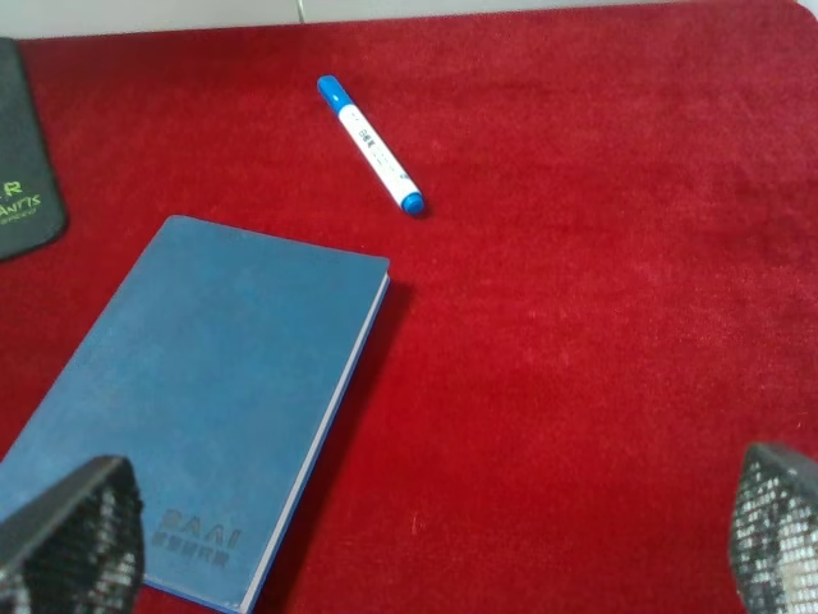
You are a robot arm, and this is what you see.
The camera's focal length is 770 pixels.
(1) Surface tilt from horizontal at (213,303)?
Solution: Around 2 degrees
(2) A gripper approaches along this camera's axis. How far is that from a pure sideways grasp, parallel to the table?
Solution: Around 54 degrees
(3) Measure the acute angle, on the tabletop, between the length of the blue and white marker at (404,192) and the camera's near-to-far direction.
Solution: Around 24 degrees
